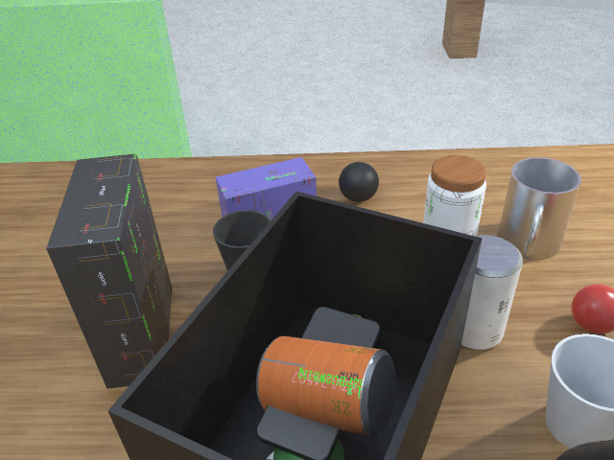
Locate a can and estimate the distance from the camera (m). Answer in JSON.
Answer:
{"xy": [328, 383], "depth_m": 0.483}

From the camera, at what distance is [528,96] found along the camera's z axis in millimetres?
2546

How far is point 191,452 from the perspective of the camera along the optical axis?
39.1 cm

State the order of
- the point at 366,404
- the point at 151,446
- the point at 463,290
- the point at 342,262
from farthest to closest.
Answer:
1. the point at 342,262
2. the point at 463,290
3. the point at 366,404
4. the point at 151,446

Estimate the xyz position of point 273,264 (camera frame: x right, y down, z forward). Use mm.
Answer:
(-35, 37, 601)

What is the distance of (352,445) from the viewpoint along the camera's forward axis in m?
0.57

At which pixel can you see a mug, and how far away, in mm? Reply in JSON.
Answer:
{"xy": [538, 206], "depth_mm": 704}

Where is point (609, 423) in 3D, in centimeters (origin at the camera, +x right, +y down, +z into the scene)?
(26.7, 17.1, 50.6)

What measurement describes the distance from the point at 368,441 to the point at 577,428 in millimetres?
194

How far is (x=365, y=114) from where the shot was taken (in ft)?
8.12

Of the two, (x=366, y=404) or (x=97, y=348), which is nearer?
(x=366, y=404)

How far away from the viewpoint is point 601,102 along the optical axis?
247.6cm

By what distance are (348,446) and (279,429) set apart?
10.1 centimetres

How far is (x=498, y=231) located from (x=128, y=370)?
52.1 centimetres

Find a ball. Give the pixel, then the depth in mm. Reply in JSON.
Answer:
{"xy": [595, 309], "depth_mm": 635}

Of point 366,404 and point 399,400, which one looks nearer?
point 366,404

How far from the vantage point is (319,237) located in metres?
0.64

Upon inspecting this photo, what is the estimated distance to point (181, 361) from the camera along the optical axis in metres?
0.48

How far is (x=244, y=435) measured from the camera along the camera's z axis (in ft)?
1.90

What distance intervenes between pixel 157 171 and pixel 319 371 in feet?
1.96
